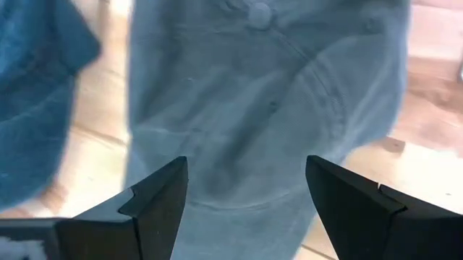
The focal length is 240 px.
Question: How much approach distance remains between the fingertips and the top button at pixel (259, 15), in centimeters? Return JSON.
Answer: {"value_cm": 8.2}

